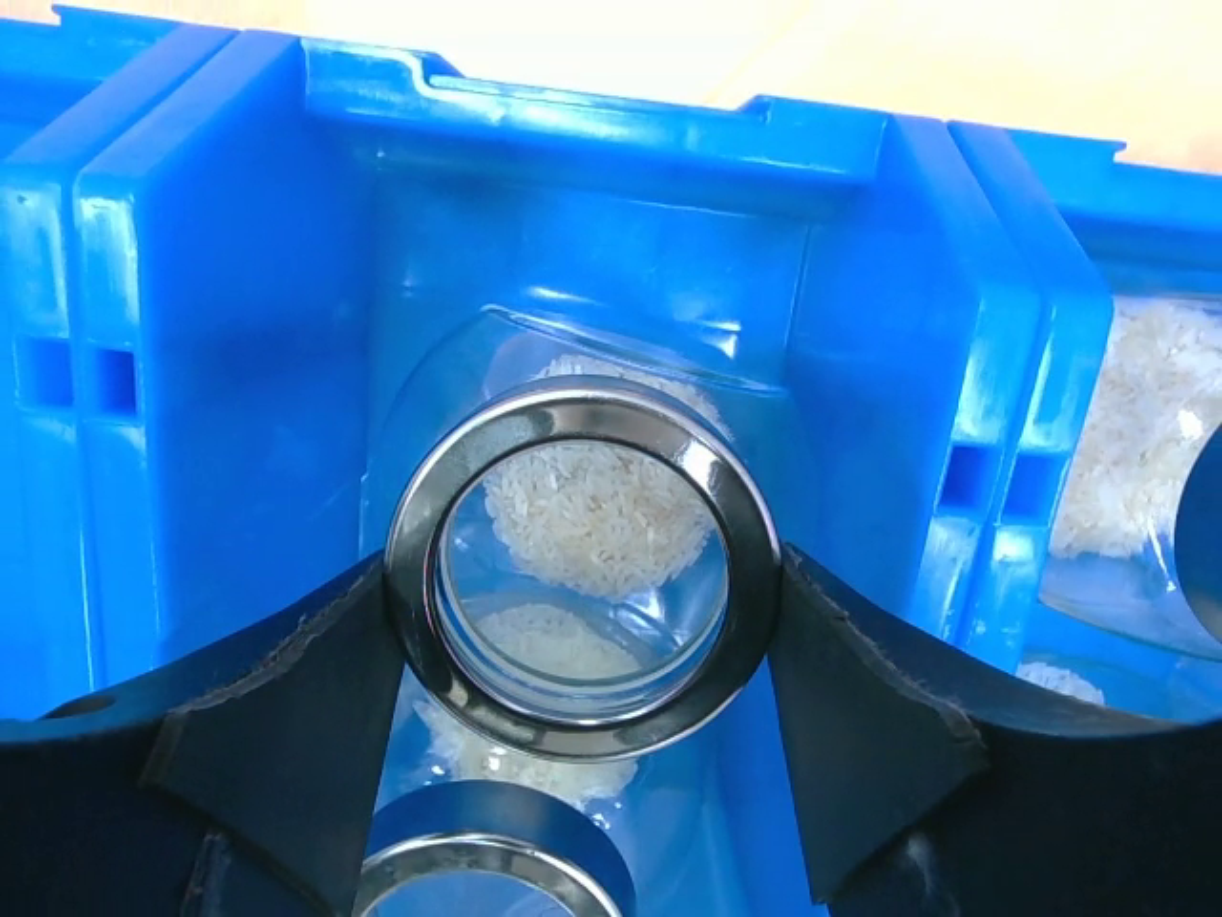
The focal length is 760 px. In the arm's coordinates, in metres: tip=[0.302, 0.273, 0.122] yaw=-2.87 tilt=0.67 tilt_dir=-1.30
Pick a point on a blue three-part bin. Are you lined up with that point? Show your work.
Blue three-part bin: pixel (264, 230)
Spot straight below the gripper: (598, 473)
Offset right in the image ≈ -0.064 m
Offset up in the image ≈ 0.065 m
Image right, in the arm's axes = (cos(yaw), sin(yaw)) = (cos(-2.87), sin(-2.87)) = (-0.963, -0.268)
Image up, in the arm's axes = (-sin(yaw), cos(yaw)) = (0.268, -0.963)
Move = offset right × image right + offset up × image up = -0.064 × (-0.963, -0.268) + 0.065 × (0.268, -0.963) = (0.079, -0.045) m
New position = tip + move = (0.302, 0.273) + (0.079, -0.045) = (0.381, 0.228) m
Distance to move = √(0.079² + (-0.045)²) = 0.091 m
Lined up (within 0.02 m)? 0.091 ≥ 0.02, so no
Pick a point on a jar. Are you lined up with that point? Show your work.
Jar: pixel (1156, 402)
Spot straight below the gripper: (598, 473)
Offset right in the image ≈ 0.162 m
Offset up in the image ≈ 0.020 m
Image right, in the arm's axes = (cos(yaw), sin(yaw)) = (cos(-2.87), sin(-2.87)) = (-0.963, -0.268)
Image up, in the arm's axes = (-sin(yaw), cos(yaw)) = (0.268, -0.963)
Move = offset right × image right + offset up × image up = 0.162 × (-0.963, -0.268) + 0.020 × (0.268, -0.963) = (-0.151, -0.063) m
New position = tip + move = (0.302, 0.273) + (-0.151, -0.063) = (0.151, 0.210) m
Distance to move = √((-0.151)² + (-0.063)²) = 0.164 m
Lined up (within 0.02 m)? 0.164 ≥ 0.02, so no
